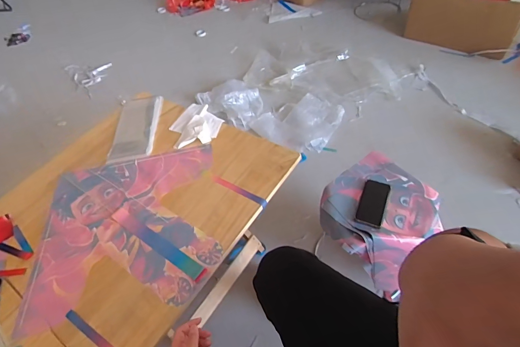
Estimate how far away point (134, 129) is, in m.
1.15
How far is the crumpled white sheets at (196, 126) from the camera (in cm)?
113.5
